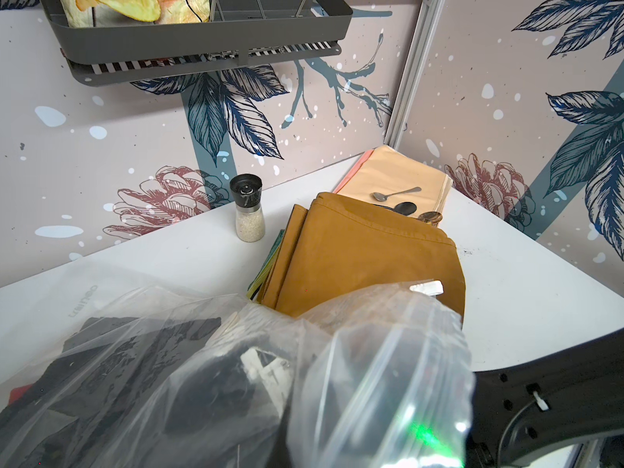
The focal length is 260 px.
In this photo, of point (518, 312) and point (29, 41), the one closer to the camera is point (29, 41).
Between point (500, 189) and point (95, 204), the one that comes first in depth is point (95, 204).
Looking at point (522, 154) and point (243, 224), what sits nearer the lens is point (243, 224).
